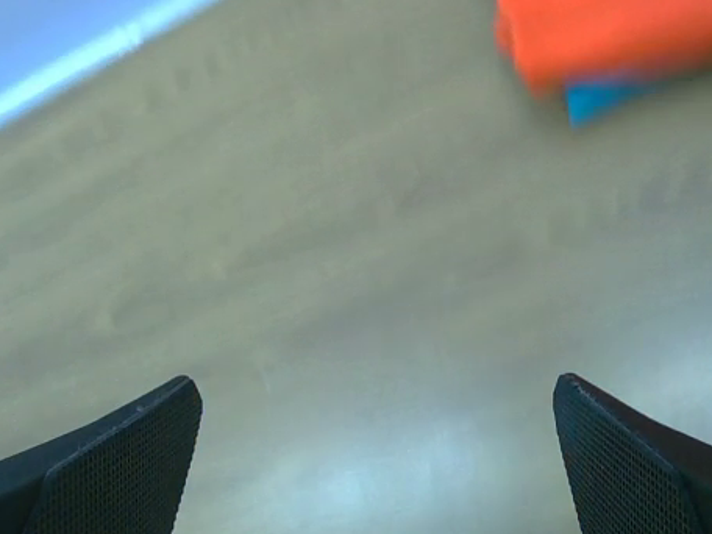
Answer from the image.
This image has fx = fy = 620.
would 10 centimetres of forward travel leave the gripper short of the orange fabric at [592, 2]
yes
